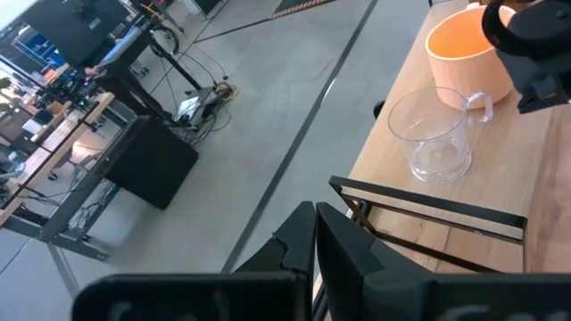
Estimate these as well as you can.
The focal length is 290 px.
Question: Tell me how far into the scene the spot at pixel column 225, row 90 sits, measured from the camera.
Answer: 9.9 feet

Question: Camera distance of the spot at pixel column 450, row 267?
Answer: 1.3 feet

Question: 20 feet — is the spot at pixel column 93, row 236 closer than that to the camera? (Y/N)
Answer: Y

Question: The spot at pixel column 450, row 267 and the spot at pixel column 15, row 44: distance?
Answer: 11.5 feet

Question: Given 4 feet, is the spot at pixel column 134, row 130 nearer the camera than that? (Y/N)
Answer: N

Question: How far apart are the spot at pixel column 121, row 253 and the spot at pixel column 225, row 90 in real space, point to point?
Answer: 6.0 feet

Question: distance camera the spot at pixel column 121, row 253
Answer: 8.2 feet

